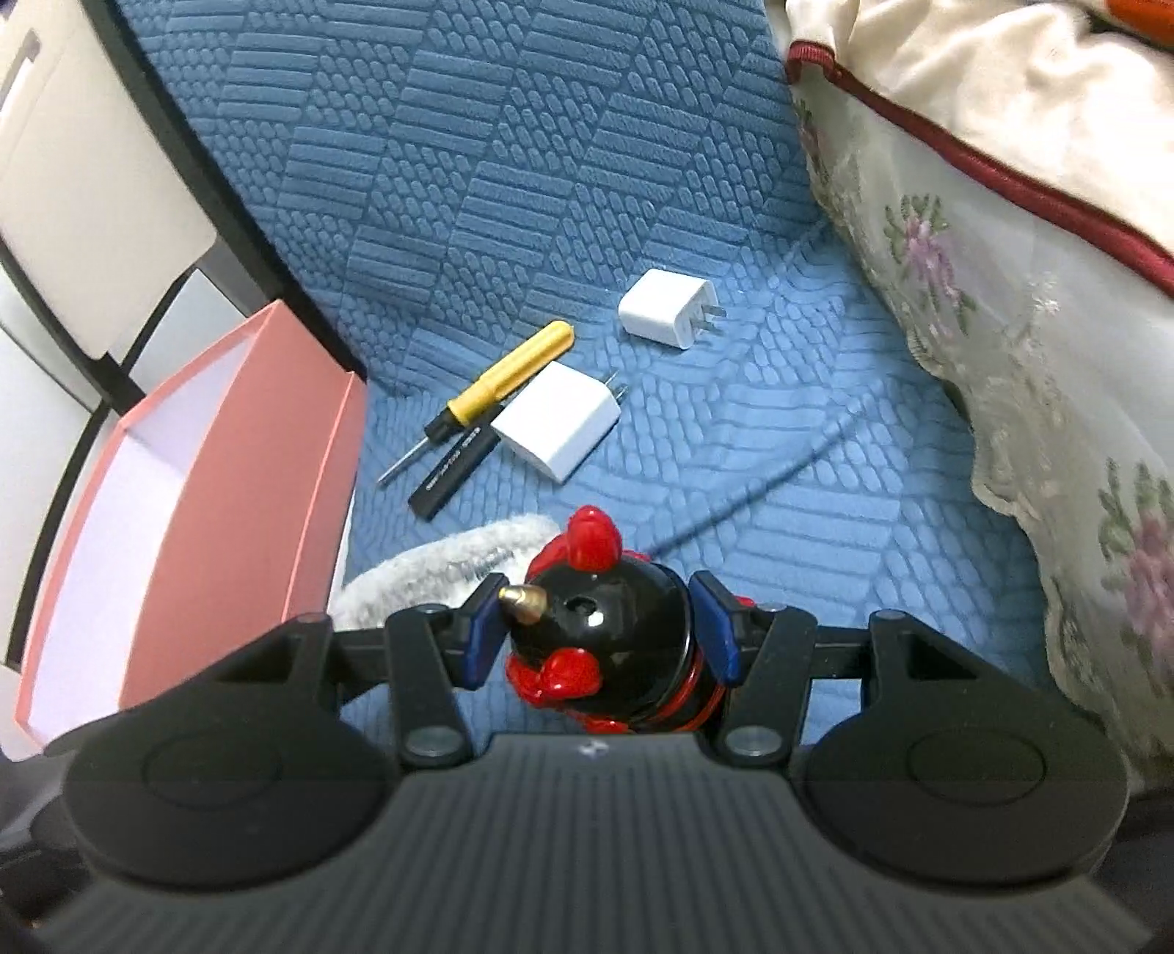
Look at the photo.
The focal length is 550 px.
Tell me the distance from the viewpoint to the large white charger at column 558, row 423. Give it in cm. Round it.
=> 27
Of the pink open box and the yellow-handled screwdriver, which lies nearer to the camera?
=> pink open box
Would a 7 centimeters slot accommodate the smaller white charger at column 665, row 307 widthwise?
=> yes
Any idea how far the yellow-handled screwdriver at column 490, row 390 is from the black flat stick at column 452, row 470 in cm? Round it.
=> 6
